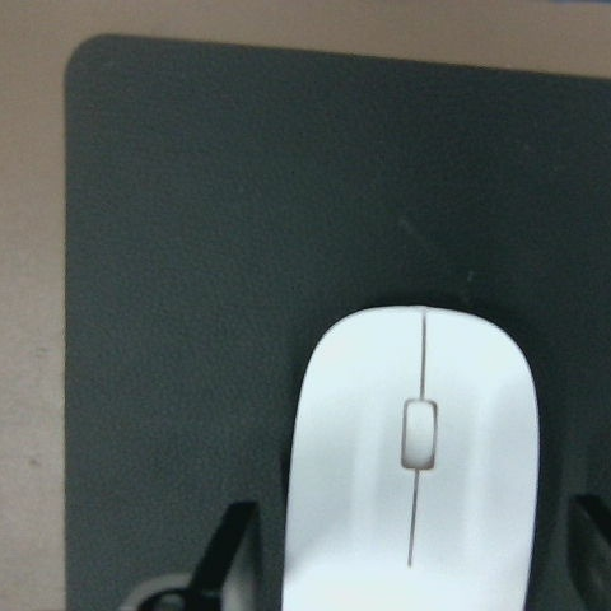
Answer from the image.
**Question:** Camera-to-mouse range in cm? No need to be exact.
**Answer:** 14

